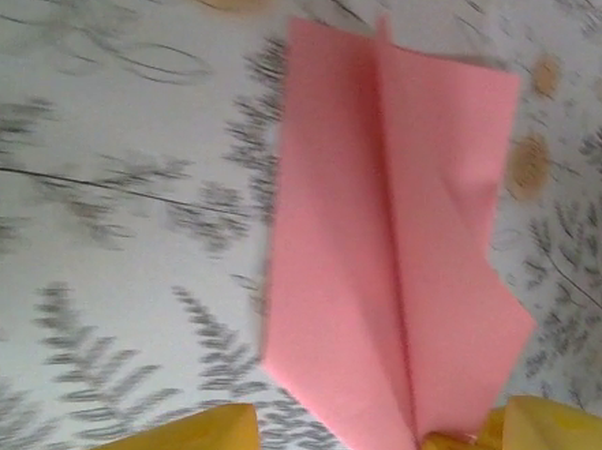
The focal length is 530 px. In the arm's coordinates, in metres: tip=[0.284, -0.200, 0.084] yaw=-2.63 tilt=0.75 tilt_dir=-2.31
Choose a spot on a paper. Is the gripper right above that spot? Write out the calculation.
Paper: at (399, 333)
Going straight down, the gripper lands at: (210, 314)
Gap right in the image ~ 0.069 m
Gap up in the image ~ -0.026 m
Image right, in the arm's axes = (cos(yaw), sin(yaw)) = (cos(-2.63), sin(-2.63)) = (-0.872, -0.490)
Image up, in the arm's axes = (-sin(yaw), cos(yaw)) = (0.490, -0.872)
Move = gap right * image right + gap up * image up = 0.069 * (-0.872, -0.490) + (-0.026) * (0.490, -0.872) = (-0.073, -0.011) m
Goal = tip + move = (0.284, -0.200) + (-0.073, -0.011) = (0.211, -0.211) m
Length of the move = sqrt((-0.073)**2 + (-0.011)**2) = 0.074 m
Lined up (within 0.02 m)? 0.074 >= 0.02, so no
